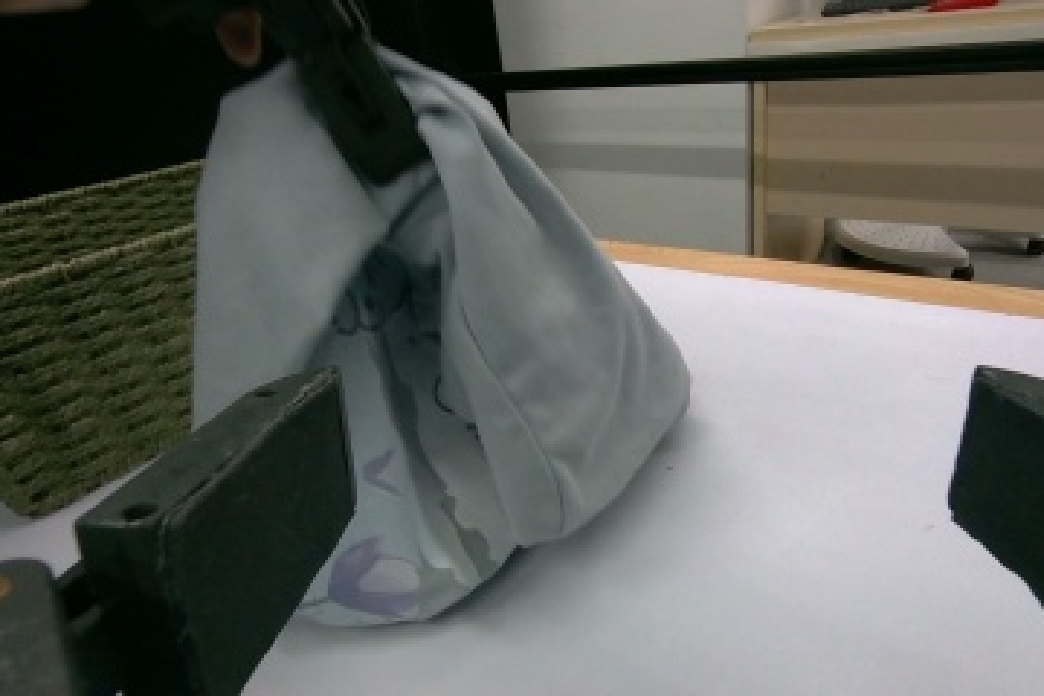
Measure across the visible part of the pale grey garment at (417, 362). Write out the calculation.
Physical size ≈ 18.2 cm
Edge pixels: (250, 86), (528, 544)
Apparent size = √((528 - 250)² + (544 - 86)²) = 536 px
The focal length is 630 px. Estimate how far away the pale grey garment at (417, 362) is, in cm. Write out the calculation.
Depth = focal length × physical size / apparent size = 630 × 18.2 / 536 = 21.4 cm
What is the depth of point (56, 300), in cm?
31.8
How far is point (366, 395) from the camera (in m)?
0.225
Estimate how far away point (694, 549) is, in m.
0.262
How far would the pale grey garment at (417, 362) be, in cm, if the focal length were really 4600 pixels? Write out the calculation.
Depth = focal length × physical size / apparent size = 4600 × 18.2 / 536 = 156.2 cm
